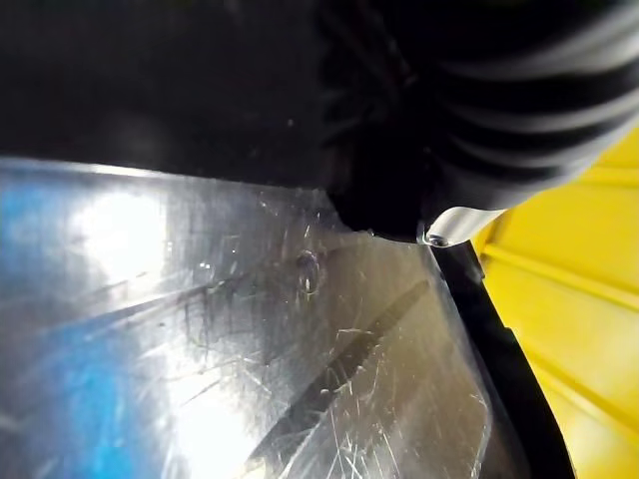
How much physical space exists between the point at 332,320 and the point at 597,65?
0.254 feet

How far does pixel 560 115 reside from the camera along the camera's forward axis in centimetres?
6.1

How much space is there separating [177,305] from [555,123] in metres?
0.082

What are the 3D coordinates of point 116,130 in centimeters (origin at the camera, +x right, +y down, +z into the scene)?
(-3.4, -1.9, 4.8)

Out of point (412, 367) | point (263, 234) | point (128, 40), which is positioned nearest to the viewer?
point (128, 40)

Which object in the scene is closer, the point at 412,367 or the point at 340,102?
the point at 340,102

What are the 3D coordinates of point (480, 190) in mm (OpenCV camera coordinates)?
(41, -16, 82)

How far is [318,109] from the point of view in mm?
74

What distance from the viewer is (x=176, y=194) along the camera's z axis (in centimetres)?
5.7

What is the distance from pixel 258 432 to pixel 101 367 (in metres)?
0.032

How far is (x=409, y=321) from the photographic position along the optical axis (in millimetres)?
118

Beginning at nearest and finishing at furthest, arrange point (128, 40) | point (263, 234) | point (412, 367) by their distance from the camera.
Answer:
point (128, 40), point (263, 234), point (412, 367)

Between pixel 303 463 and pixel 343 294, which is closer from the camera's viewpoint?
pixel 303 463

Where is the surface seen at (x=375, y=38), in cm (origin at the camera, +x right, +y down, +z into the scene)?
(1.1, -4.9, 7.0)

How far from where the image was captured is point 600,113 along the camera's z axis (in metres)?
0.059

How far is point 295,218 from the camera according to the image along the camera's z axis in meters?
0.081

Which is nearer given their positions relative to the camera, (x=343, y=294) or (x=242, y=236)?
(x=242, y=236)

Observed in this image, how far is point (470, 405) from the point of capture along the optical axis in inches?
5.51

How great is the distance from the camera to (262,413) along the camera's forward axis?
0.205ft

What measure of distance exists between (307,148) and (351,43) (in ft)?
0.083

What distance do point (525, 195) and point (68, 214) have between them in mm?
98

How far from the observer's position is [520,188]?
0.078 m

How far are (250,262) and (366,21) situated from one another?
2.35 inches
